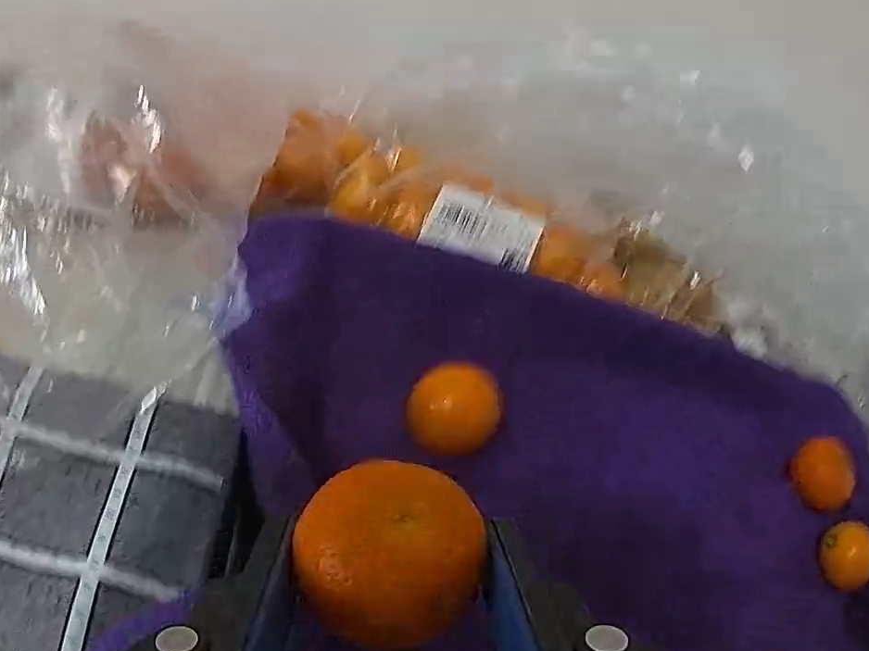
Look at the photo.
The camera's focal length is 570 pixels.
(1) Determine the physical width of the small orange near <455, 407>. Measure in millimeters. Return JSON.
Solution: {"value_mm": 33}
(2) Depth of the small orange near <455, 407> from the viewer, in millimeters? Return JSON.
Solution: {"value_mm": 184}
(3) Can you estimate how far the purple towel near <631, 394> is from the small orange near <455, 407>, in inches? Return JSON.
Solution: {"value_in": 4.6}
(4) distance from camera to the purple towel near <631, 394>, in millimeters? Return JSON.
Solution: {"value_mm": 254}
